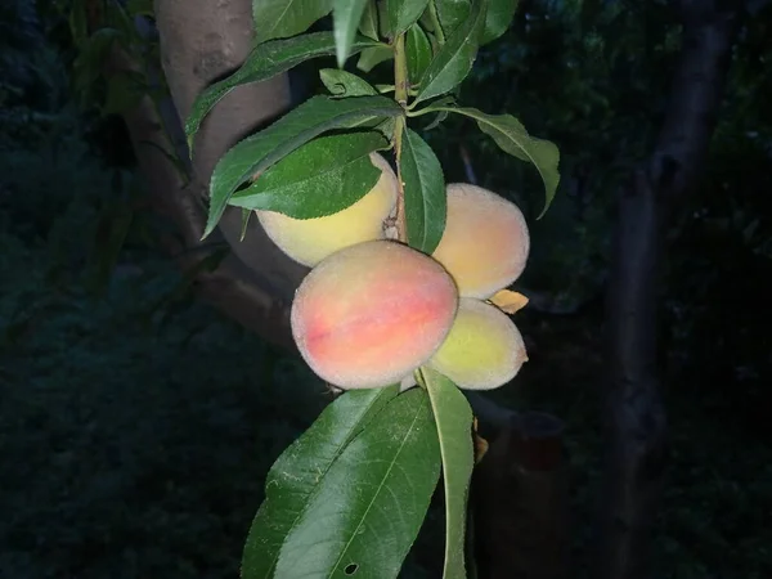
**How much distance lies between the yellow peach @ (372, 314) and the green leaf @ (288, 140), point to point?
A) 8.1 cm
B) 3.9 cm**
A

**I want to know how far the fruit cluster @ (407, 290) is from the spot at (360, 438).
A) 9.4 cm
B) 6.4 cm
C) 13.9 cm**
B

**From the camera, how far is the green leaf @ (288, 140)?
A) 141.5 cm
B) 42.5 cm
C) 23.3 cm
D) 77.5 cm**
B

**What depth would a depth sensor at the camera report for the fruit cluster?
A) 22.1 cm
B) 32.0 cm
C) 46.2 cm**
C

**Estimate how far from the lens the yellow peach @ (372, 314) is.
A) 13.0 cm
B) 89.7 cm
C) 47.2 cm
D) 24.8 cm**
C

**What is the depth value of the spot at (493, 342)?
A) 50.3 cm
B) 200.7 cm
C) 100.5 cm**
A

